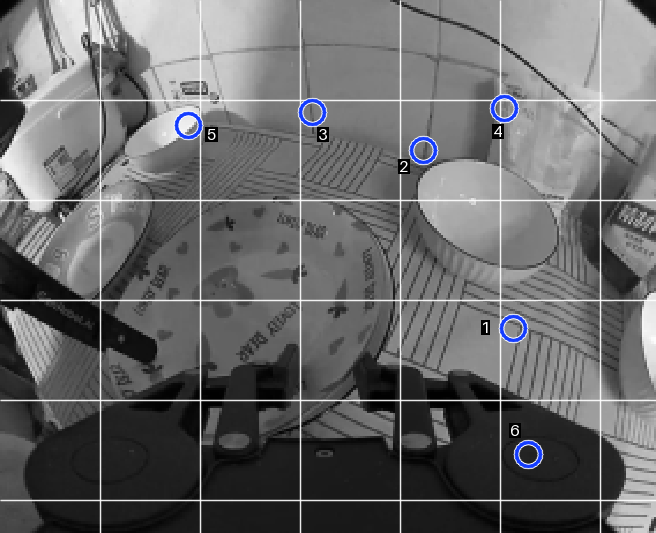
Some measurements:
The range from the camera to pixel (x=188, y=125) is 13.9 in.
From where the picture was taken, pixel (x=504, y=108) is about 7.8 in away.
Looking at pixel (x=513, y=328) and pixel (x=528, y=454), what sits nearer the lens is pixel (x=528, y=454).
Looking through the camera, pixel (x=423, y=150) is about 12.6 in away.
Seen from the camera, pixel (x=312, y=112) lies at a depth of 13.6 in.
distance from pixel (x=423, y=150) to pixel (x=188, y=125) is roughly 12.5 in
